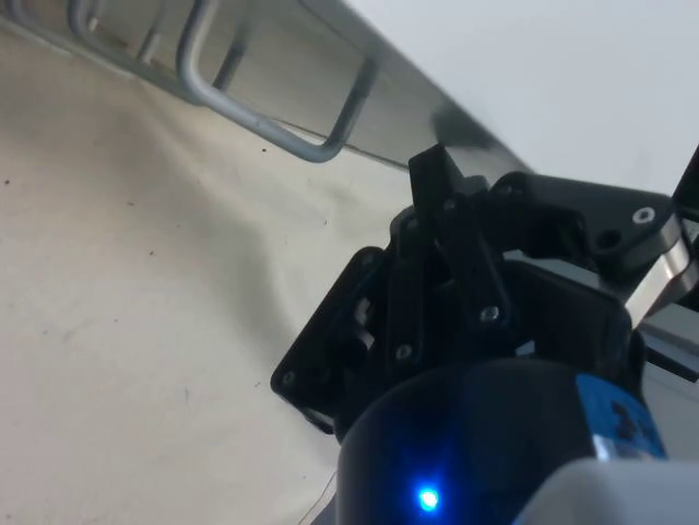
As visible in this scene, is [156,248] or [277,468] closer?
[156,248]

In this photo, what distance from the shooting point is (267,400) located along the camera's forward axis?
67.2 centimetres

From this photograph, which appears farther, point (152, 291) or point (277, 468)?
point (277, 468)

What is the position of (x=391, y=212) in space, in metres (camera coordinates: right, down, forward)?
(0.041, -0.064, 0.682)

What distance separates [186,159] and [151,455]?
10.68 inches

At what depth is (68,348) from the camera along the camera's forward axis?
0.513 metres

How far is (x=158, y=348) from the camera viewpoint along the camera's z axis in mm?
567

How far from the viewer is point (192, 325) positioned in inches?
22.82

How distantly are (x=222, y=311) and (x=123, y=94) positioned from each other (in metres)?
0.207

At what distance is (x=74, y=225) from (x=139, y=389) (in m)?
0.160

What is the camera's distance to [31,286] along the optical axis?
1.570ft

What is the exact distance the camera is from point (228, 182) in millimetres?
548

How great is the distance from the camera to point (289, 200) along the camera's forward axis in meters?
0.595

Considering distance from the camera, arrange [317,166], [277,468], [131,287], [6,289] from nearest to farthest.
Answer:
[6,289] → [131,287] → [317,166] → [277,468]

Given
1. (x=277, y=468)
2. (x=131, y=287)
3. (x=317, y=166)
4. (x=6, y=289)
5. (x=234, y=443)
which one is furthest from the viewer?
(x=277, y=468)

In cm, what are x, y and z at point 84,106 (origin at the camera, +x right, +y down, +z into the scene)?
(-18.2, -11.4, 45.5)

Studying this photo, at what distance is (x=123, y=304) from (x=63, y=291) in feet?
0.160

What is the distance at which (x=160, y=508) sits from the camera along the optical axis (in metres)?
0.630

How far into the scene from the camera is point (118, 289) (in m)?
0.522

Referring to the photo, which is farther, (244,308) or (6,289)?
(244,308)

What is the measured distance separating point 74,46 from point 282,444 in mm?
441

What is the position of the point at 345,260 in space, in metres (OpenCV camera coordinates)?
(-0.006, -0.014, 0.667)

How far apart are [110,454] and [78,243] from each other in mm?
196
